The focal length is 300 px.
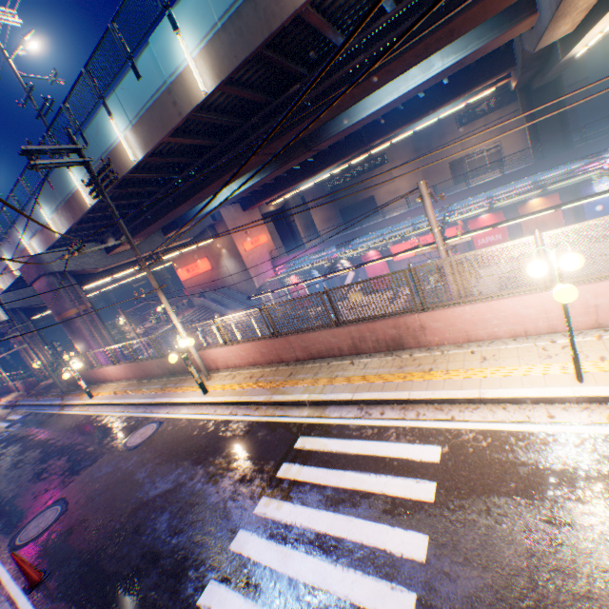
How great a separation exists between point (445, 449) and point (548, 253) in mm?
4237

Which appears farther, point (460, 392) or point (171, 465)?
point (171, 465)

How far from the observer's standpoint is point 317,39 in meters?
10.2

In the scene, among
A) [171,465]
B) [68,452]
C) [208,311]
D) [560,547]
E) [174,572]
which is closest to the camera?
[560,547]

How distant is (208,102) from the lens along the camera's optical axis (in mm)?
11477

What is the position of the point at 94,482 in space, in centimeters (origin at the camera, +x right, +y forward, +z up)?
(-628, 912, -534)

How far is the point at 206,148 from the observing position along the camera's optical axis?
50.4ft

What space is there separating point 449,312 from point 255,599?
21.4ft

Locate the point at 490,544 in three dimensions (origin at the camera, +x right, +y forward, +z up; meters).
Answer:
(2.32, 3.80, -3.00)

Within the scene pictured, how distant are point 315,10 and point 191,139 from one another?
7.02 meters

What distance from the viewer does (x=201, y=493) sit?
680 centimetres

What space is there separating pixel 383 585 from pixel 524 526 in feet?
6.31

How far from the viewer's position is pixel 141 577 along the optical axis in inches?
214

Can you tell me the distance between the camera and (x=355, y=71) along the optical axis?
435 inches

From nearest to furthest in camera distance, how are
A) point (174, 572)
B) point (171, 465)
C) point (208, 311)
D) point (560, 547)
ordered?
1. point (560, 547)
2. point (174, 572)
3. point (171, 465)
4. point (208, 311)

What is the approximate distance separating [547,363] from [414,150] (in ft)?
152

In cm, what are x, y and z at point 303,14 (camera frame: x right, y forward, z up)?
(-4, 845, 804)

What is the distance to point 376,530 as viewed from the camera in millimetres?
4520

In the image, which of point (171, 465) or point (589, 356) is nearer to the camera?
point (589, 356)

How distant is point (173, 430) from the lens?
33.2 ft

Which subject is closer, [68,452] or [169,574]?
[169,574]

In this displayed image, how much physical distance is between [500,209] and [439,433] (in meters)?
25.8

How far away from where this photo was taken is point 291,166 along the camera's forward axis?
20766 mm
